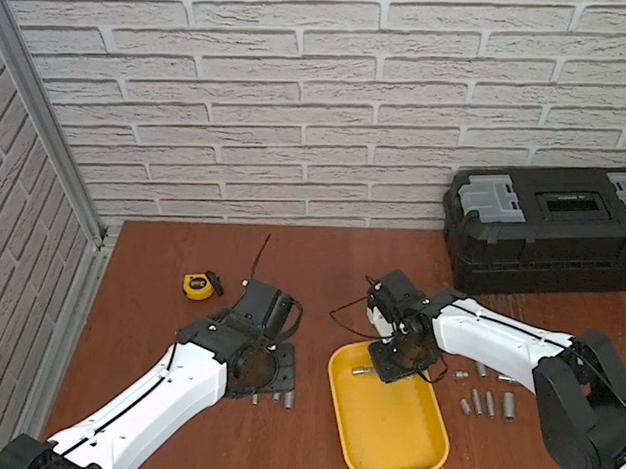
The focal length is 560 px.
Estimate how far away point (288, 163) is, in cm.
113.7
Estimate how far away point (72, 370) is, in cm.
102.5
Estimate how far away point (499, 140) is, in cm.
109.9
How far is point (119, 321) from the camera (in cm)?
108.8
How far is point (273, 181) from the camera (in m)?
1.170
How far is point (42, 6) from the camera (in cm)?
89.6
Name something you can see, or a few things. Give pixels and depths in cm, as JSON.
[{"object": "black plastic toolbox", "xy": [507, 229], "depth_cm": 100.7}]
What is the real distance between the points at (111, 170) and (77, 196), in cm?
8.8
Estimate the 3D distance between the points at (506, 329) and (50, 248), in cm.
87.4
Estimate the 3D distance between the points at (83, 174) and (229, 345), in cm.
74.0
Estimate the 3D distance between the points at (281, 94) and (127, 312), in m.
0.516
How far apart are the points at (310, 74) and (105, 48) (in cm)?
34.8
